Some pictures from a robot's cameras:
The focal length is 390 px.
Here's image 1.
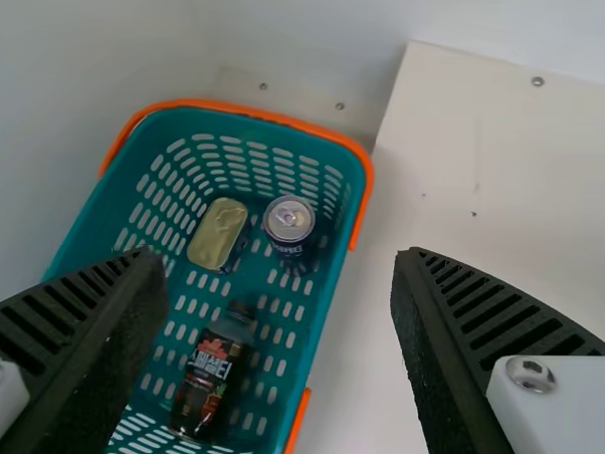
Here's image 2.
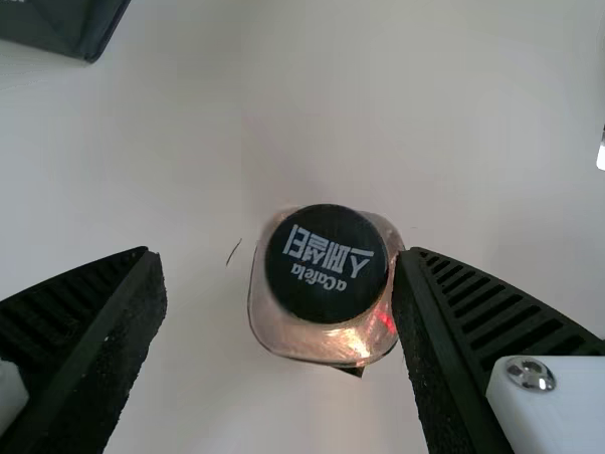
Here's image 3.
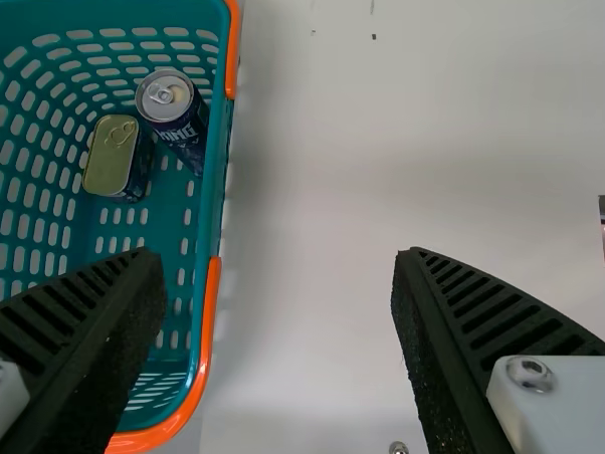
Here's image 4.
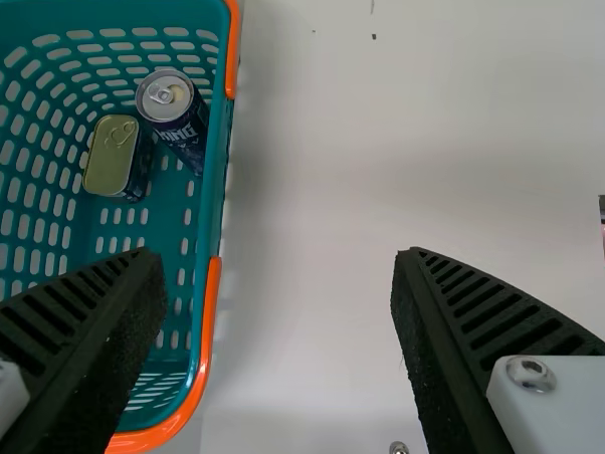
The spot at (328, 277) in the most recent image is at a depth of 32.3 cm.
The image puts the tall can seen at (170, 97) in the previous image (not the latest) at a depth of 35.3 cm.
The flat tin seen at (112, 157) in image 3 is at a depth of 45.8 cm.
